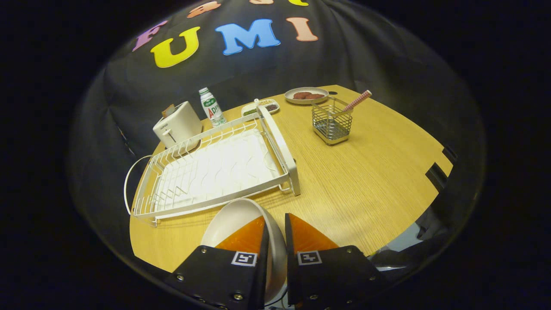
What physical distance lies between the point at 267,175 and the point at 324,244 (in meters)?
0.211

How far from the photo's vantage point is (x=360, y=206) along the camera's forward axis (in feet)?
0.621

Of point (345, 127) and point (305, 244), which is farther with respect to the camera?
point (345, 127)

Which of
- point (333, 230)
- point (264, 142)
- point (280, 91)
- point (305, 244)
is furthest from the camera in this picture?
point (280, 91)

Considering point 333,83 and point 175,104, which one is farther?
point 333,83

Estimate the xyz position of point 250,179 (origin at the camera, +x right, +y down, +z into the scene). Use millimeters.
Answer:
(-59, 45, 283)

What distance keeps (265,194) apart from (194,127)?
40.6 centimetres

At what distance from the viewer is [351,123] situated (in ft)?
1.215

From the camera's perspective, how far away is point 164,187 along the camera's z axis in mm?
315

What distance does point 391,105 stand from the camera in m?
0.622

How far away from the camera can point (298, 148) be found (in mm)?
332

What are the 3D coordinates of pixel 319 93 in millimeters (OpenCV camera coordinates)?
(186, -356, 563)

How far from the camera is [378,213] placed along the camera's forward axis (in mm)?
168

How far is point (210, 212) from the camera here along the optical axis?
237 mm

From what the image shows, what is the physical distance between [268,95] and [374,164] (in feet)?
2.491

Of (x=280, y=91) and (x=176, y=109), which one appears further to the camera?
(x=280, y=91)

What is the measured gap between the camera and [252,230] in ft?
0.344

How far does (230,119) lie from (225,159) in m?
0.284

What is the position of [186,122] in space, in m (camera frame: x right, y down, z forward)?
(-0.309, -0.147, 0.380)

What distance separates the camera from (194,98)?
2.010 feet

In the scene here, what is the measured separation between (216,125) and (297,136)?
320 millimetres

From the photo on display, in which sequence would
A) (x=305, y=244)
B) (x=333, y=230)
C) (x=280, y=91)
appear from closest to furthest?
(x=305, y=244), (x=333, y=230), (x=280, y=91)

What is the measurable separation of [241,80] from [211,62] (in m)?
0.229
